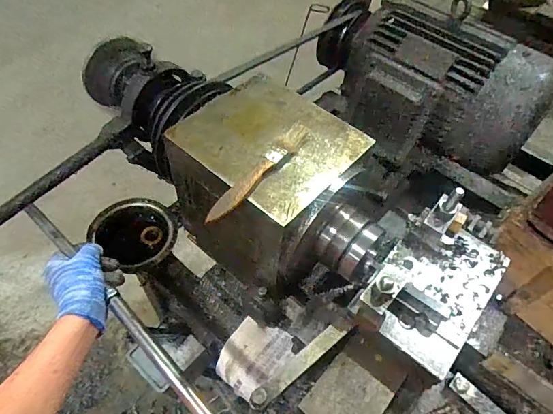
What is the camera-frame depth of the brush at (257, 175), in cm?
38.6
